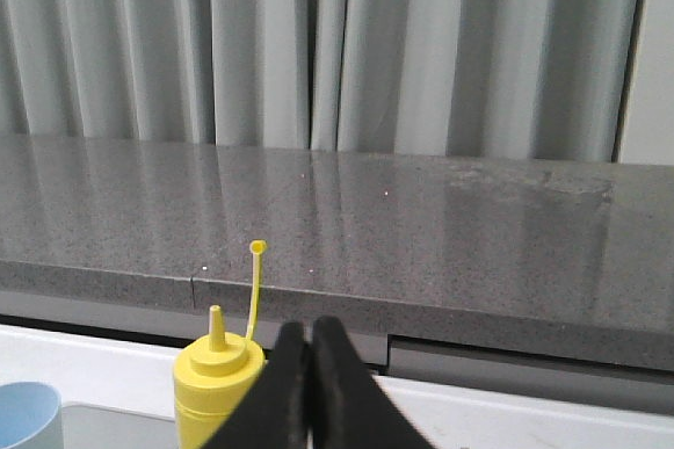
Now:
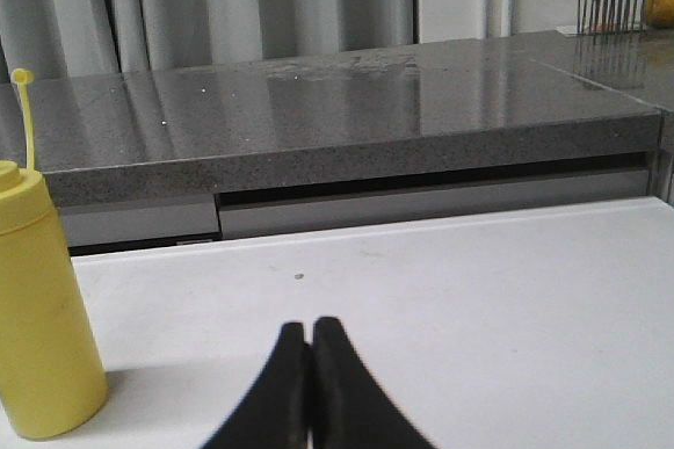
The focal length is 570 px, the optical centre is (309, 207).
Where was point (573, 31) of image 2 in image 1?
out of view
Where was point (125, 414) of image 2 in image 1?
out of view
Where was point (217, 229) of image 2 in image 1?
[385, 362]
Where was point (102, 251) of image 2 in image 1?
hidden
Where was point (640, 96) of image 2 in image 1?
out of view
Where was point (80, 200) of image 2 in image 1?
[269, 313]
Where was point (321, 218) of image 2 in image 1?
[493, 378]
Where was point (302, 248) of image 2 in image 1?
[469, 411]
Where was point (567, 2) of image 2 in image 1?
out of view
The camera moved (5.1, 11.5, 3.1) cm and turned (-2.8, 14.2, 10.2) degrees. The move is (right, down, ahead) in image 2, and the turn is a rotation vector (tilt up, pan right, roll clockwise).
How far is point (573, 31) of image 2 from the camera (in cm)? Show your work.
Match in image 1: out of view, so can't triangulate
Depth ≈ 106.8 cm
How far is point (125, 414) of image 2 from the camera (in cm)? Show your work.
Match in image 1: out of view, so can't triangulate
Depth ≈ 38.2 cm
